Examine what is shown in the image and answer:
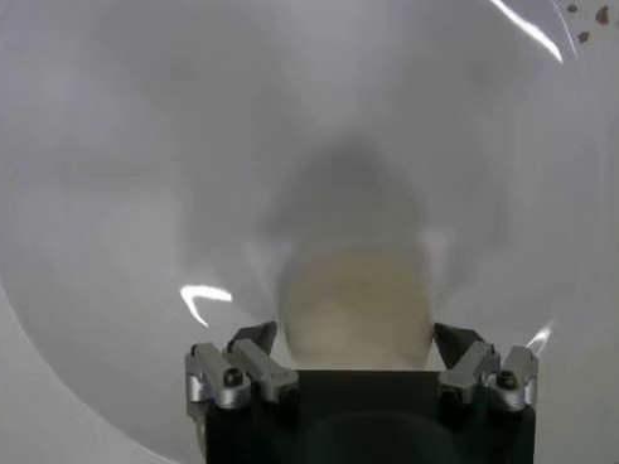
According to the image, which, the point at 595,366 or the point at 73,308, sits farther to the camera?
the point at 595,366

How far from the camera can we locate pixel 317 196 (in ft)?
0.767

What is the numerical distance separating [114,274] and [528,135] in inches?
9.59

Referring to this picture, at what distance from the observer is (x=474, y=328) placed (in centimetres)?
24.6

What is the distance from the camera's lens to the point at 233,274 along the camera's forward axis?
237 millimetres

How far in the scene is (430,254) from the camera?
9.47 inches

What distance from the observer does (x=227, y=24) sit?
21.9cm

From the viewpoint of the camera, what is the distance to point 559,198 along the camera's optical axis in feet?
0.766

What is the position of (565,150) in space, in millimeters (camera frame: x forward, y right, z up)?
(228, 148, 47)

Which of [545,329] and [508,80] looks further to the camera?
[545,329]

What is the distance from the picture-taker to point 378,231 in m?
0.237

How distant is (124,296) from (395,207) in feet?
0.517

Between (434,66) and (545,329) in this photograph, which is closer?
(434,66)

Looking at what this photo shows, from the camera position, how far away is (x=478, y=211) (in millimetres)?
238

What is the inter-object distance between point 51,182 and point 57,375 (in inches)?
3.93

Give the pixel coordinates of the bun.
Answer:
(357,304)

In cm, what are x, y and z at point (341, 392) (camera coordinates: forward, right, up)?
(15.3, 1.2, -6.0)

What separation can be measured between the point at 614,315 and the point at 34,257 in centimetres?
34.4
